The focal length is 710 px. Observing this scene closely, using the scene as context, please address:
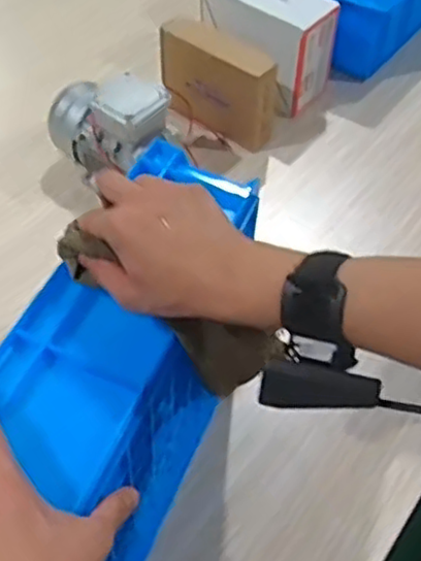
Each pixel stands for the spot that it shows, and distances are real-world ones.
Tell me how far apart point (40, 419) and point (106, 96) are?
0.531 meters

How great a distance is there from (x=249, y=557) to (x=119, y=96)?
546mm

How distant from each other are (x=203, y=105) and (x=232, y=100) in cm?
5.1

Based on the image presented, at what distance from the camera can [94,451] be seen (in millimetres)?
451

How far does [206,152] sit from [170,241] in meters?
0.642

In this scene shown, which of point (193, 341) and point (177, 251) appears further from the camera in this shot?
point (193, 341)

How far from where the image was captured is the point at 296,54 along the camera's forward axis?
3.309 ft

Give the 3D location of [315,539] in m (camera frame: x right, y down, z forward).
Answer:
(0.100, 0.245, 0.691)

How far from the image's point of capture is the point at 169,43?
38.52 inches

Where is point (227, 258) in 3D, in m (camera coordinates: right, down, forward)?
(0.011, -0.014, 0.435)

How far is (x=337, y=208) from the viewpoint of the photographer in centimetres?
95.0

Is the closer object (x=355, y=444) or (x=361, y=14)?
(x=355, y=444)

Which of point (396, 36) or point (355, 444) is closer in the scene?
point (355, 444)

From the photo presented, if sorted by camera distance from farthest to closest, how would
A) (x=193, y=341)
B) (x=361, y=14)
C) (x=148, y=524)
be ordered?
(x=361, y=14) > (x=148, y=524) > (x=193, y=341)

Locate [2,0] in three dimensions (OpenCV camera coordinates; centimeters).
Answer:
(-38.0, -51.1, 127.0)

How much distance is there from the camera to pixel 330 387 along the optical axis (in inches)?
16.27

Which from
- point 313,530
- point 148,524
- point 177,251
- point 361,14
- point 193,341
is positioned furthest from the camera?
point 361,14

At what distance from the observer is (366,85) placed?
1.151 meters

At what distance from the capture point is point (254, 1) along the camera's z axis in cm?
100.8

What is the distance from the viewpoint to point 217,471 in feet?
2.427

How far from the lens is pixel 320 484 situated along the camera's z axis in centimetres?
71.3

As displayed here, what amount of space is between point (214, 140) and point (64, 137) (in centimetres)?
22.0

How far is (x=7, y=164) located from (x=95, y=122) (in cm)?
18.3
